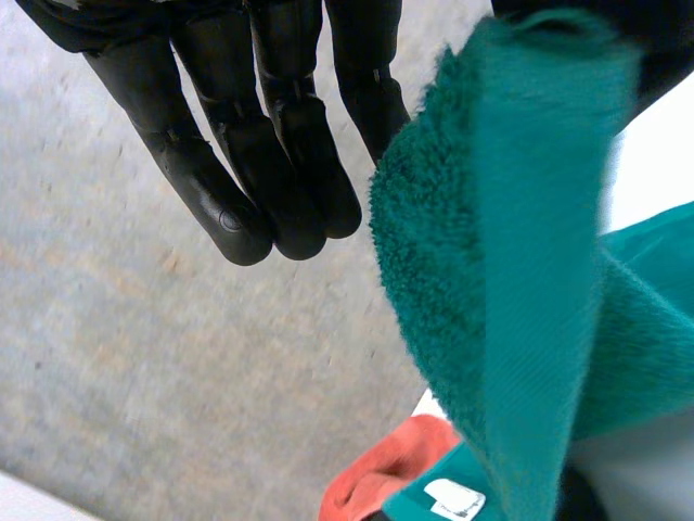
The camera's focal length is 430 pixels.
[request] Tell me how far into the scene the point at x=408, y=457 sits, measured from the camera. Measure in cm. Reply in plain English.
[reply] It's 47.5cm away.
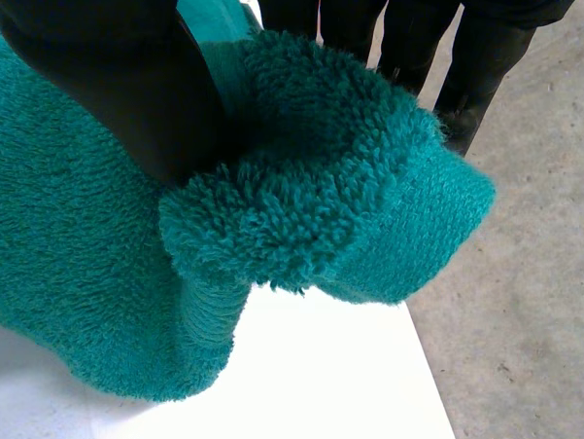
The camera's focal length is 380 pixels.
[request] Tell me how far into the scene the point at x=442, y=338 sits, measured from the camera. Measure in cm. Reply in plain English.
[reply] It's 61.8cm away.
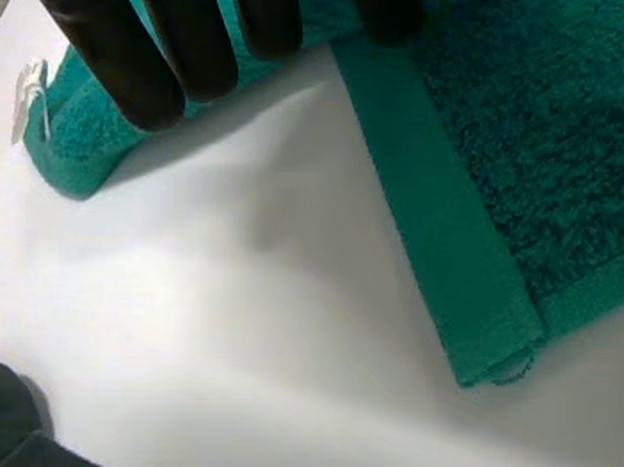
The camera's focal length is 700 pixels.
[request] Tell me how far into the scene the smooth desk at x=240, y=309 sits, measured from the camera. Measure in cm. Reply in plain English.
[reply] It's 17.1cm away.
